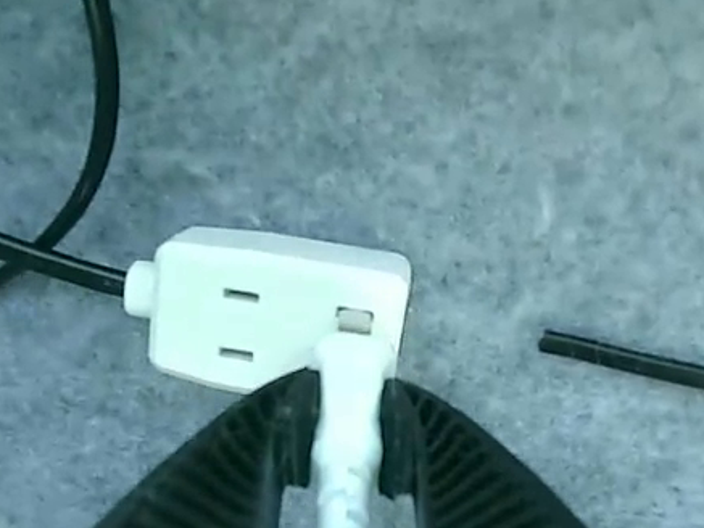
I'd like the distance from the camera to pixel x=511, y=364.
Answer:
12.3 centimetres
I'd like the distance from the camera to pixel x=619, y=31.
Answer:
10.3 centimetres
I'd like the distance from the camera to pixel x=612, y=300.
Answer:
11.6 centimetres
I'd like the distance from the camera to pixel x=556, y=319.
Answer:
11.9 centimetres
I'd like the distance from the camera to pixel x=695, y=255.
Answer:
11.2 centimetres
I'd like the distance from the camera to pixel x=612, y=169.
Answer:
11.0 centimetres
